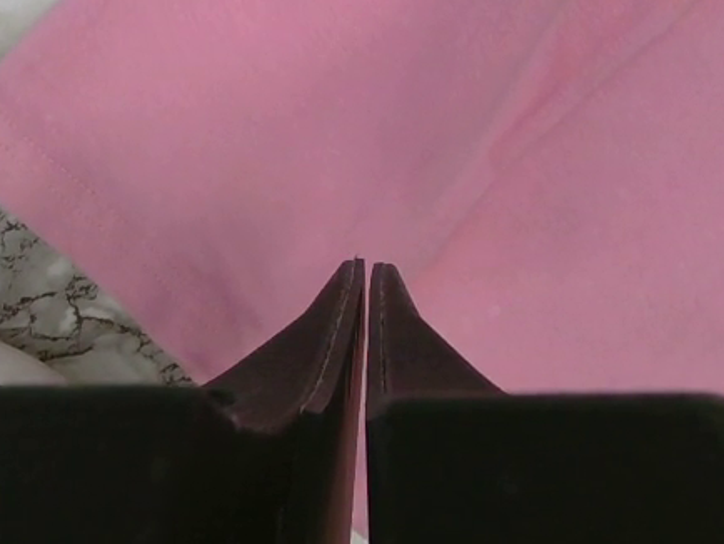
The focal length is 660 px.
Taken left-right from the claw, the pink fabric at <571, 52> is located 2in right.
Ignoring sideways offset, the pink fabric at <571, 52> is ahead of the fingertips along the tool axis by 3in.
